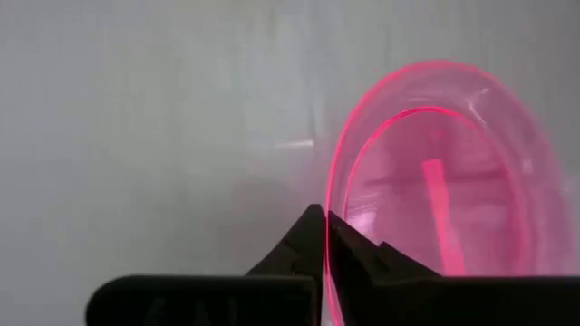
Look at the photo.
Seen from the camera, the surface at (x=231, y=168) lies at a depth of 6.1 inches.
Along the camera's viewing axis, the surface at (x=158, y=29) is 6.3 inches out.
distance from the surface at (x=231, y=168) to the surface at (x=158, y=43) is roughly 3.1 inches
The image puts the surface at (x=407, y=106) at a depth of 6.4 inches.
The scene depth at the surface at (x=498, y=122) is 6.8 inches.
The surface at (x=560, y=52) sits 7.1 inches from the camera.
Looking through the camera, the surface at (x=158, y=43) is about 6.3 inches away.
